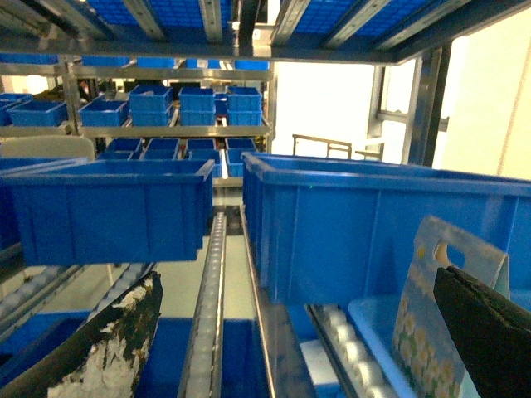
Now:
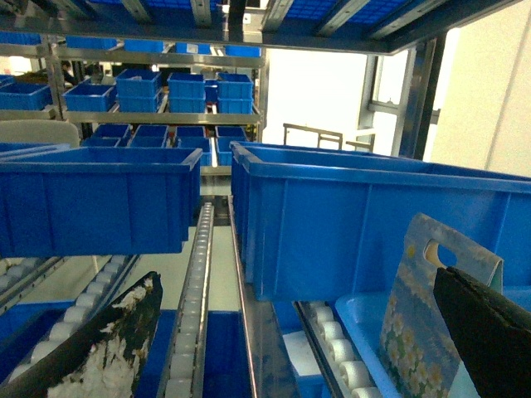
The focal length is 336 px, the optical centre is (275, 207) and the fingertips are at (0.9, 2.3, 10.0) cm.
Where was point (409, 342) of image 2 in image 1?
[421, 340]
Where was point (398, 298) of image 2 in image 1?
[410, 299]
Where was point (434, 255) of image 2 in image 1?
[443, 256]
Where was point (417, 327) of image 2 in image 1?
[429, 325]
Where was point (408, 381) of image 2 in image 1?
[421, 379]
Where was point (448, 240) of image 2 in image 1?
[456, 241]
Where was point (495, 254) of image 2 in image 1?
[502, 251]
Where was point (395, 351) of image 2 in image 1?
[407, 350]
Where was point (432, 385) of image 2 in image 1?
[444, 380]
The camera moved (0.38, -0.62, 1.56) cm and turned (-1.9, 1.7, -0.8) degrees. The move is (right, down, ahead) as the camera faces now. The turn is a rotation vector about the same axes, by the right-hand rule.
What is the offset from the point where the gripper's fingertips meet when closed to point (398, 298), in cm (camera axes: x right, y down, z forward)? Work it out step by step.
Match in image 1: (410, 299)
Lens distortion: small
Without the rotation = (410, 299) rotated by (1.9, -1.7, 0.8) degrees = (396, 288)
Shift in y = 288 - 298 = -10 px
Pixels from centre = 288 - 207 = 81 px
Depth = (focal length * move down - pixels from centre * move ahead) / shift = (336 * (-0.62) - 81 * 1.56) / (-10) = (-208.32 - 126.36) / (-10) = -334.68 / (-10) = 33.5 cm
Right of the camera: about 12.3 cm
Down from the camera: about 9.2 cm
Offset = (right, down, depth) - fingertips = (12.3, 9.2, 33.5) - (0.9, 2.3, 10.0) = (11.4, 6.9, 23.5) cm
Is that point where the fingertips would close? no
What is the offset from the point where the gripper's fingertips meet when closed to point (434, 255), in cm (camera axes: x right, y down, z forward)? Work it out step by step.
Match in image 1: (443, 256)
Lens distortion: small
Without the rotation = (443, 256) rotated by (1.9, -1.7, 0.8) degrees = (429, 246)
Shift in y = 246 - 255 = -9 px, too small to triangulate
Depth by eye: about 29.0 cm
Right of the camera: about 13.8 cm
Down from the camera: about 4.3 cm
Offset = (right, down, depth) - fingertips = (13.8, 4.3, 29.0) - (0.9, 2.3, 10.0) = (12.9, 2.0, 19.0) cm
Is that point where the fingertips would close? no
